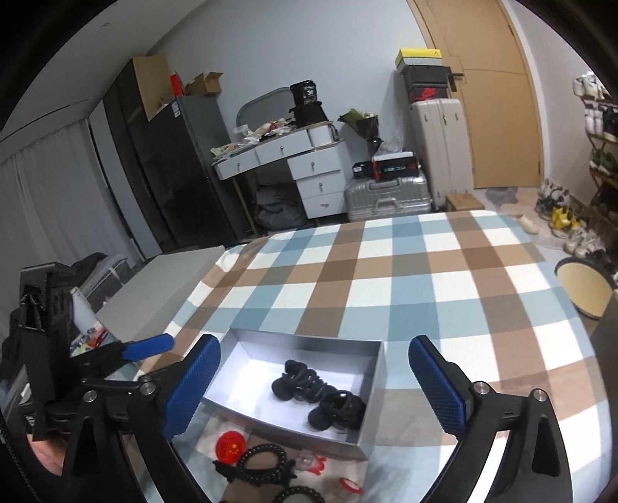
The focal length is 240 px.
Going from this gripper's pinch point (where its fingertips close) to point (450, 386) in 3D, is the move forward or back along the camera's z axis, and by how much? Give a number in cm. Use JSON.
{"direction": "back", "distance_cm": 6.3}

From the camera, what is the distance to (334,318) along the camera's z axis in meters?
0.32

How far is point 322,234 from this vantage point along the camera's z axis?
56.4cm

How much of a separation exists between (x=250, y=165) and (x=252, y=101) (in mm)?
681

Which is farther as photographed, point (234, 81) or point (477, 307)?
point (234, 81)

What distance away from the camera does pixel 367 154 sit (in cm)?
164.2

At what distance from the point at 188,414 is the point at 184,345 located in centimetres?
35.6

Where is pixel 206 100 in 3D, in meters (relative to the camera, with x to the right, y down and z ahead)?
(-0.959, -1.478, 1.541)

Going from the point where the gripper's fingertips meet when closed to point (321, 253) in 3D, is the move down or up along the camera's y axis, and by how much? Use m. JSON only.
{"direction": "up", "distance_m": 0.069}

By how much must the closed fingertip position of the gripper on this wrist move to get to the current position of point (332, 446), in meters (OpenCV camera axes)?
(0.011, 0.095, 0.012)

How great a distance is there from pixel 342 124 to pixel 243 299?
64.17 inches

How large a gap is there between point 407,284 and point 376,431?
0.716 ft

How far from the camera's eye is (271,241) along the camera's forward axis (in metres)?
0.61

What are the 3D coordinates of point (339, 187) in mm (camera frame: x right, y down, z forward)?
(154, -527, 1482)

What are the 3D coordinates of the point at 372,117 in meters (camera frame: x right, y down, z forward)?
(0.382, -1.013, 1.335)

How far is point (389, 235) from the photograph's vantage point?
18.38 inches

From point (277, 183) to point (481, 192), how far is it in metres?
1.69

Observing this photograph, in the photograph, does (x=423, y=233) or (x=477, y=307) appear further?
(x=423, y=233)

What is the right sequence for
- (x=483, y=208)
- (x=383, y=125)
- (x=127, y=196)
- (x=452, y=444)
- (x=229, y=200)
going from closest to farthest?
(x=452, y=444) < (x=483, y=208) < (x=383, y=125) < (x=229, y=200) < (x=127, y=196)

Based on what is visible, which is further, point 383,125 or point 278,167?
point 278,167

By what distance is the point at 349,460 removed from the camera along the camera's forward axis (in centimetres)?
16.0

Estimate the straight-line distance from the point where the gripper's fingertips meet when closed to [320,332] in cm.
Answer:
18.6

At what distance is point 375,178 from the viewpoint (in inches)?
47.58

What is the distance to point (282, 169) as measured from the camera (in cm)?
192.4

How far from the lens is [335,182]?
4.819 ft

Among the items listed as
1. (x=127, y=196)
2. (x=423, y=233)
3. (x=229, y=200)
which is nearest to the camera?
(x=423, y=233)

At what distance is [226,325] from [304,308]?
140mm
